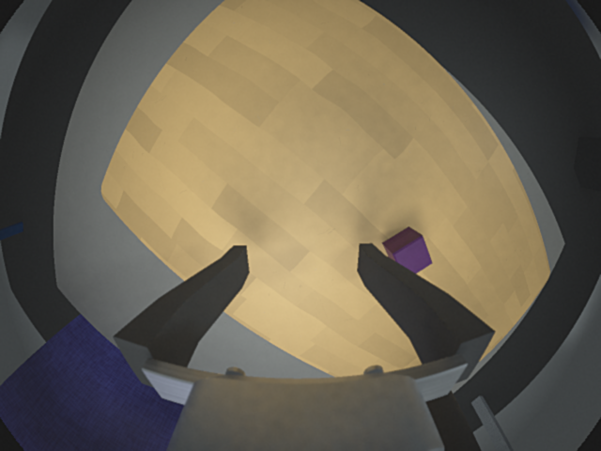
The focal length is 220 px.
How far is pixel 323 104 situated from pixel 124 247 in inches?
9.51

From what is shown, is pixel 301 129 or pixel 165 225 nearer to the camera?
pixel 301 129

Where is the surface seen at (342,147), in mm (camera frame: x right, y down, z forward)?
(31, -58, 158)

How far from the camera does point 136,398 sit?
0.860 feet

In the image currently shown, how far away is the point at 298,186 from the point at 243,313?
0.130 m

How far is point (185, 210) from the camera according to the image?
174mm

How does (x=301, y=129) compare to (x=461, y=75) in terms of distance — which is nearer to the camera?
(x=301, y=129)

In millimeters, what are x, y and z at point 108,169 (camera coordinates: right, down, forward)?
(-201, -59, 166)

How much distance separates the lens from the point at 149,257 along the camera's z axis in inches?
7.42

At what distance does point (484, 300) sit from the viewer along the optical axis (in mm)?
189

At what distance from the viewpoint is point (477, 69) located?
69.4 cm

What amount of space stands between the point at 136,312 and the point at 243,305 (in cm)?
15.6

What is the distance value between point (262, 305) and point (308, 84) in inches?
7.61

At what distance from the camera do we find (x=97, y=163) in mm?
165

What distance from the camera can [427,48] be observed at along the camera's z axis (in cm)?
69.7

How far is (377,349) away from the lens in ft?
0.674
